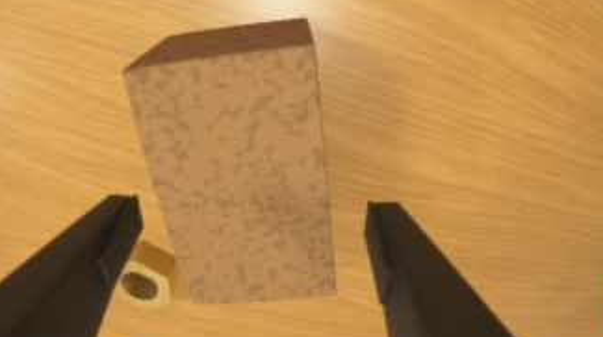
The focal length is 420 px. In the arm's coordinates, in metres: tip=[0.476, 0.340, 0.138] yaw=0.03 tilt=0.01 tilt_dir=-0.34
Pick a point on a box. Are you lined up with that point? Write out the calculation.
Box: pixel (238, 160)
Where the gripper would land: (260, 142)
Gap right in the image ≈ -0.008 m
Gap up in the image ≈ -0.007 m
Image right, in the arm's axes = (cos(yaw), sin(yaw)) = (cos(0.03), sin(0.03)) = (1.000, 0.030)
Image up, in the arm's axes = (-sin(yaw), cos(yaw)) = (-0.030, 1.000)
Move = gap right × image right + gap up × image up = -0.008 × (1.000, 0.030) + (-0.007) × (-0.030, 1.000) = (-0.008, -0.007) m
Goal = tip + move = (0.476, 0.340) + (-0.008, -0.007) = (0.468, 0.333) m
Distance to move = √((-0.008)² + (-0.007)²) = 0.011 m
Lined up (within 0.02 m)? 0.011 < 0.02, so yes
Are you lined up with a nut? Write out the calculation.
Nut: pixel (141, 286)
Where the gripper would land: (260, 142)
Gap right in the image ≈ -0.085 m
Gap up in the image ≈ -0.132 m
Image right, in the arm's axes = (cos(yaw), sin(yaw)) = (cos(0.03), sin(0.03)) = (1.000, 0.030)
Image up, in the arm's axes = (-sin(yaw), cos(yaw)) = (-0.030, 1.000)
Move = gap right × image right + gap up × image up = -0.085 × (1.000, 0.030) + (-0.132) × (-0.030, 1.000) = (-0.081, -0.135) m
Goal = tip + move = (0.476, 0.340) + (-0.081, -0.135) = (0.395, 0.205) m
Distance to move = √((-0.081)² + (-0.135)²) = 0.157 m
Lined up (within 0.02 m)? 0.157 ≥ 0.02, so no
